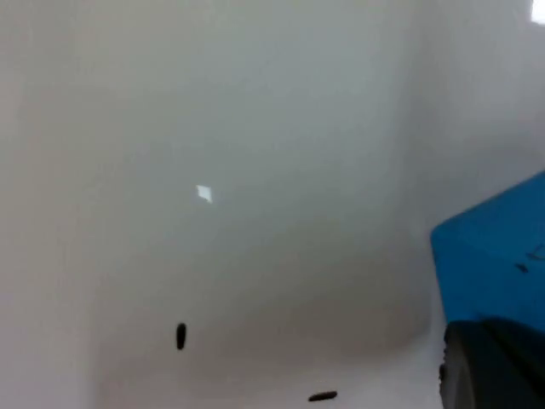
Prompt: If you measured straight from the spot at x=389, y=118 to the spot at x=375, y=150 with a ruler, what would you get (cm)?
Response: 0.9

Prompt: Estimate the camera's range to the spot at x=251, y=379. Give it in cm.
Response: 12.0

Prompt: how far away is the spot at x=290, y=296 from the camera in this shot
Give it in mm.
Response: 121

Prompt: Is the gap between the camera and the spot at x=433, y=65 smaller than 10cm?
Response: no

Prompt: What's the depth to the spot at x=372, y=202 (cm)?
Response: 12.8

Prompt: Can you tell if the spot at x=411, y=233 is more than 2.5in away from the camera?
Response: yes

